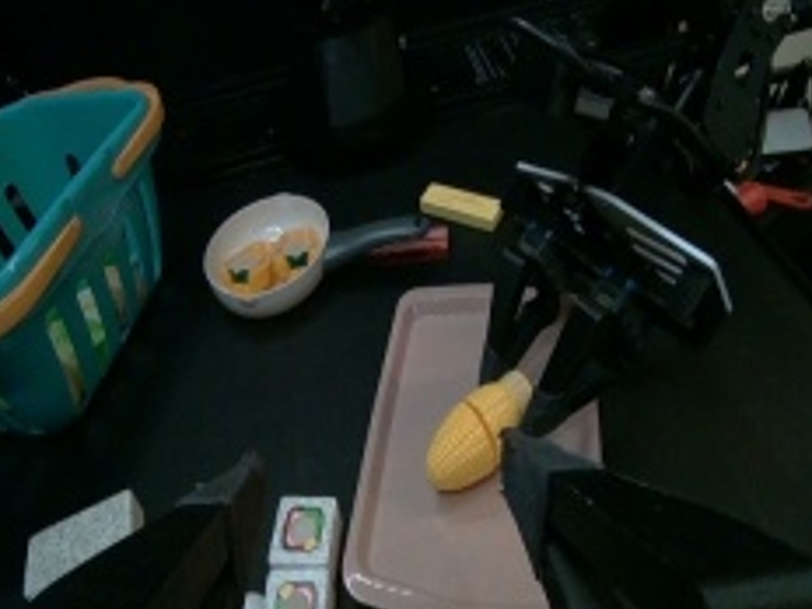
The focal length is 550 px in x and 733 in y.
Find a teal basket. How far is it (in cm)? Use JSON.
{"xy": [43, 253], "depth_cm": 37.2}
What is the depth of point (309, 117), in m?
0.662
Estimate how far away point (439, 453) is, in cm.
33.4
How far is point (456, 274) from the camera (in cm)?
46.4
